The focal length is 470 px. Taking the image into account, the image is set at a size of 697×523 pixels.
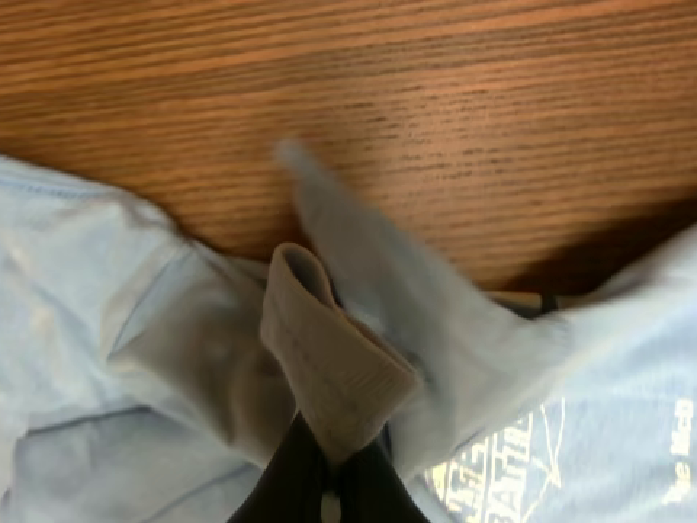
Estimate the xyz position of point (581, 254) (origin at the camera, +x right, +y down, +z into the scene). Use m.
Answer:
(0.086, -0.002, 0.176)

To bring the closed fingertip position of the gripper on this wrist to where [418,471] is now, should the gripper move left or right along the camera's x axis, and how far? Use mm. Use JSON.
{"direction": "right", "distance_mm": 30}

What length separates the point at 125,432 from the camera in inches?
7.11

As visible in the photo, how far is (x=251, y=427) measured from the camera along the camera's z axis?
169 mm

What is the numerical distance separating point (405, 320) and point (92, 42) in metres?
0.152

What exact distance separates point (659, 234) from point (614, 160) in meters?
0.032

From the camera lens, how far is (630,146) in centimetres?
17.1

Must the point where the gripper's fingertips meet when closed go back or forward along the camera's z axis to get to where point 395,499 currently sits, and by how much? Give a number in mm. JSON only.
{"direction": "back", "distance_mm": 35}

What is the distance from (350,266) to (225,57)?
0.289 ft

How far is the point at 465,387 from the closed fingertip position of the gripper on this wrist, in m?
0.087

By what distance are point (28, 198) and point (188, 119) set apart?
66 millimetres

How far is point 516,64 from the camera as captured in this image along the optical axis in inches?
6.59

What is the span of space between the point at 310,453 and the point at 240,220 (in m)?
0.119

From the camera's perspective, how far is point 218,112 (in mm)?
171

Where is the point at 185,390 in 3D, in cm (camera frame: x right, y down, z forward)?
(-6.0, 4.7, 17.2)

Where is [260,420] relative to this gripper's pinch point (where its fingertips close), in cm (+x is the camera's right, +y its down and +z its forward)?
(-2.8, 2.3, 7.4)

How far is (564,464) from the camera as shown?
0.585 ft

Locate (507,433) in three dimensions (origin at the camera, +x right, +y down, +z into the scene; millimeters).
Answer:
(59, 64, 177)

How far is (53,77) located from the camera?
0.170 meters

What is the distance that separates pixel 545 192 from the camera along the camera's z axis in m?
0.174

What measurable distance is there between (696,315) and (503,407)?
7.6 cm

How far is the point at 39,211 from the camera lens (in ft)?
0.557
